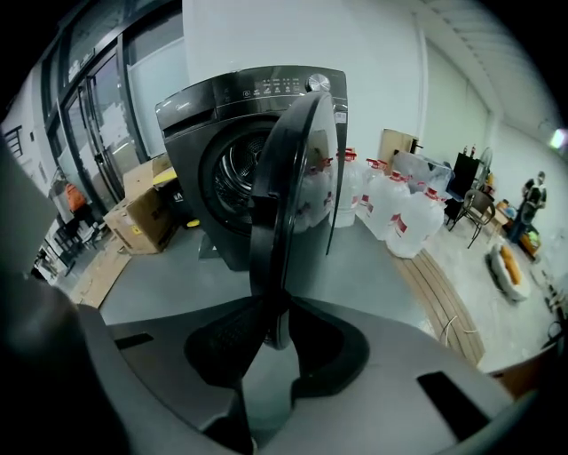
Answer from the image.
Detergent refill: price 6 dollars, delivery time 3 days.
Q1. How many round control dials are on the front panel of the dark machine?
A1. There is one round control dial.

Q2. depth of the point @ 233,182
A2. 17.7in

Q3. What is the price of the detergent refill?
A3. The detergent refill costs 6 dollars.

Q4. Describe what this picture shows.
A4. A gripper is at the open door of a dark front-loading washing machine, with cardboard boxes on the left and clear plastic jugs with red caps on the right.

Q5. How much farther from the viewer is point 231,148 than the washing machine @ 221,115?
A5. 3.7in

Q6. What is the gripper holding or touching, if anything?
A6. The edge of the open door

